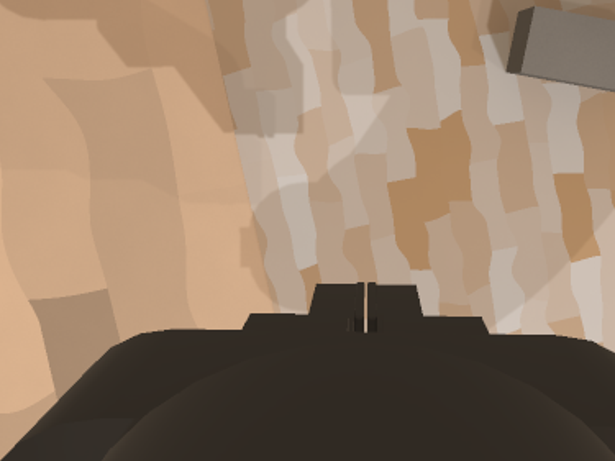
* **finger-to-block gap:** 4 in
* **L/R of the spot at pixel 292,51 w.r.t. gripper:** left
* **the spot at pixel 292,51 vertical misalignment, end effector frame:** up 3 in
